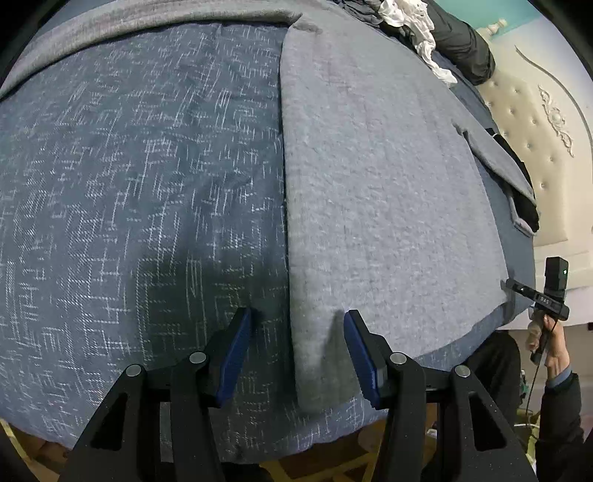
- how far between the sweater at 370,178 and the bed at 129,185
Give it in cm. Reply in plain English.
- Close to 18.0 centimetres.
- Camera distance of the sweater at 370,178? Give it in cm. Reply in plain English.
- I'd say 17.9 centimetres.
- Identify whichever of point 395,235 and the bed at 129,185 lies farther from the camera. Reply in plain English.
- The farther one is point 395,235.
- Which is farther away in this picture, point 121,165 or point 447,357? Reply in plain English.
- Point 447,357 is more distant.
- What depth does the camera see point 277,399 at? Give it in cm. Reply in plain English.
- The camera is 12.0 centimetres from point 277,399.
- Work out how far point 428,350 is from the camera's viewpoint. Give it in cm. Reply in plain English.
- Close to 18.2 centimetres.
